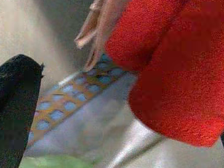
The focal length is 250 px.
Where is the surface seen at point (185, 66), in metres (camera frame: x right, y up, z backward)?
(0.022, 0.005, -0.074)

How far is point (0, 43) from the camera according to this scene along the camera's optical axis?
43.0 centimetres

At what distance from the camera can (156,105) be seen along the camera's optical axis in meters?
0.078

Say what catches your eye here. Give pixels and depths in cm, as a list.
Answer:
- orange-red garment [201,35]: 7.1 cm

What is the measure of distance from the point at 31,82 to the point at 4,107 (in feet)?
0.064

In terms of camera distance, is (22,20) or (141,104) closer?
(141,104)

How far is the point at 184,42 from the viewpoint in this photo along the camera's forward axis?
0.074 metres

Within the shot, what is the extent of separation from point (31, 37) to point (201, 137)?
457mm

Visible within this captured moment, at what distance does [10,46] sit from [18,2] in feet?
0.308

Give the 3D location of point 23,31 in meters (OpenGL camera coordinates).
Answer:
(-0.163, 0.097, -0.448)

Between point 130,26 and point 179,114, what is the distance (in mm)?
38

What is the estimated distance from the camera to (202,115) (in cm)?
7.1

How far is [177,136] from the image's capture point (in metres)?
0.073

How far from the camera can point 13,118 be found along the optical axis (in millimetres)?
72

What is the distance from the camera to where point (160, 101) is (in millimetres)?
77

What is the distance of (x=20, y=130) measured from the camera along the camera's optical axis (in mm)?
79

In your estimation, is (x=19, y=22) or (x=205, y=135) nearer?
(x=205, y=135)

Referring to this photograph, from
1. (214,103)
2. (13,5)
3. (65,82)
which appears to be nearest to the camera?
(214,103)
